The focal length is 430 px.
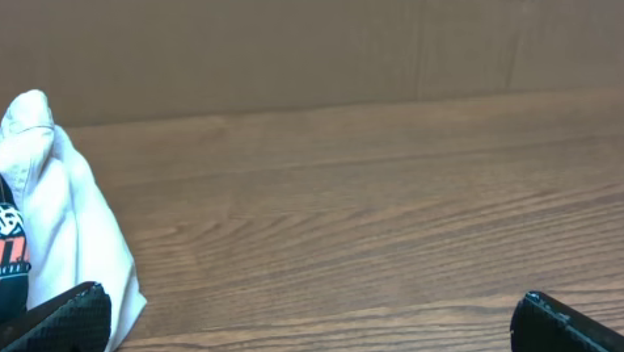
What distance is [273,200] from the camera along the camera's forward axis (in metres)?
0.43

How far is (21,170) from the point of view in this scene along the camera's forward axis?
31.6 cm

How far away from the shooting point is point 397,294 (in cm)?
32.1

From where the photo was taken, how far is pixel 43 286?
267 mm

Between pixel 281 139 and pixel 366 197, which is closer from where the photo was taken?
pixel 366 197

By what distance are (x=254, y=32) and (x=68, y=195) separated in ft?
1.05

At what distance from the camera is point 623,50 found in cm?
62.4

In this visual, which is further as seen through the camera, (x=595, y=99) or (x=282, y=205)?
(x=595, y=99)

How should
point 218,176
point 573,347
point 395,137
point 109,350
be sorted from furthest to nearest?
point 395,137 > point 218,176 > point 109,350 > point 573,347

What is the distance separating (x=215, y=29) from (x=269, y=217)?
284 millimetres

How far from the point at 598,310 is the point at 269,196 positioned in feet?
0.95

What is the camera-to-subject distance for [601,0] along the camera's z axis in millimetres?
579

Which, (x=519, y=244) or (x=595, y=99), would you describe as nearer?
(x=519, y=244)

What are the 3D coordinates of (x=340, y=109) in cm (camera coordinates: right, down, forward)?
(4.1, -9.6, 61.1)

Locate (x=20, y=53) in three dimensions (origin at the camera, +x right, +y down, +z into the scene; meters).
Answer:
(-0.376, -0.158, 0.539)

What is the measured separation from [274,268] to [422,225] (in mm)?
139

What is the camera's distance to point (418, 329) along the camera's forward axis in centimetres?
29.4

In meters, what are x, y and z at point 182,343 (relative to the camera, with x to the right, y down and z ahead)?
(-0.087, 0.112, 0.292)

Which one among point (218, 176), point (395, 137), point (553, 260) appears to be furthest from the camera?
point (395, 137)

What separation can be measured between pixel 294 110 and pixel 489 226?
32.7cm

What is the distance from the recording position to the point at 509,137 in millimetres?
520

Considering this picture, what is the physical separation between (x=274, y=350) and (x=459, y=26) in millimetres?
492

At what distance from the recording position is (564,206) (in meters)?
0.40
